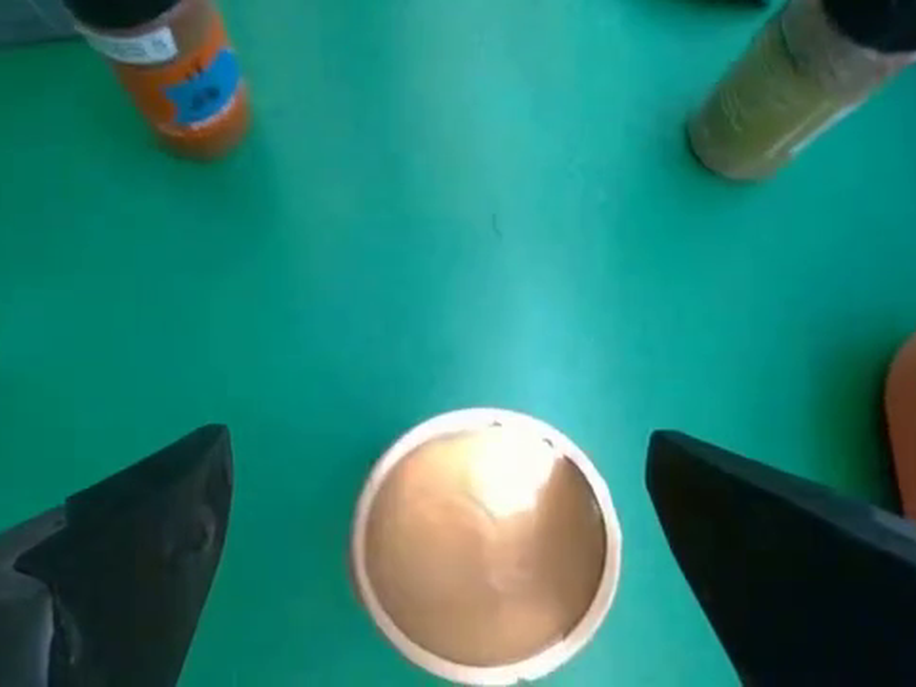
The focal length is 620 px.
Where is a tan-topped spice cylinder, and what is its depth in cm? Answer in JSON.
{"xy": [487, 533], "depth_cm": 13.7}
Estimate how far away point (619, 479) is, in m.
0.245
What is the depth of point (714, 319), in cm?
25.8
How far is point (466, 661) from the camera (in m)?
0.132
